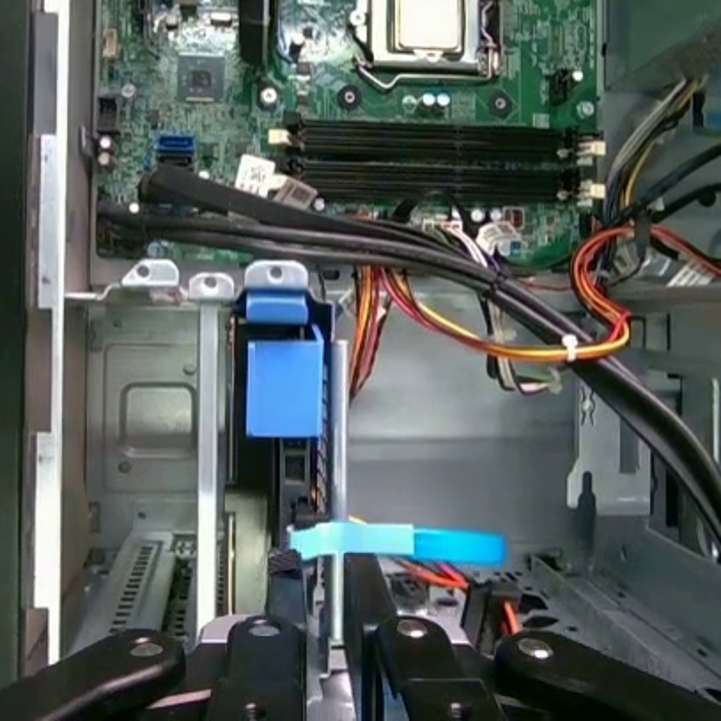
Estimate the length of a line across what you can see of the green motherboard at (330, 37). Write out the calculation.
True size ≈ 24.6 cm
Edges: (98, 37), (596, 37)
Size in pixels = 596 - 98 = 498 px
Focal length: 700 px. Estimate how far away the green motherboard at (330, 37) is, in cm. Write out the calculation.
Distance = focal length · true size / size in pixels = 700 · 24.6 / 498 = 34.6 cm
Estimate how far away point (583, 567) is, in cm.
35.2
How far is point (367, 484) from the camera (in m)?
0.352
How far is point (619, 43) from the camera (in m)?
0.347
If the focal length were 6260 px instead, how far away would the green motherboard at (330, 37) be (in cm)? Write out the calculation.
Distance = focal length · true size / size in pixels = 6260 · 24.6 / 498 = 309.2 cm
